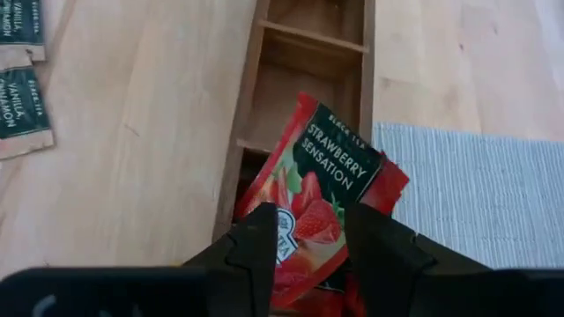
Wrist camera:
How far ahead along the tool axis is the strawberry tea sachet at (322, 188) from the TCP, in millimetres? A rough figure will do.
14 millimeters.
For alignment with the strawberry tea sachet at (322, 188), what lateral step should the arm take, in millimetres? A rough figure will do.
6 millimeters right.
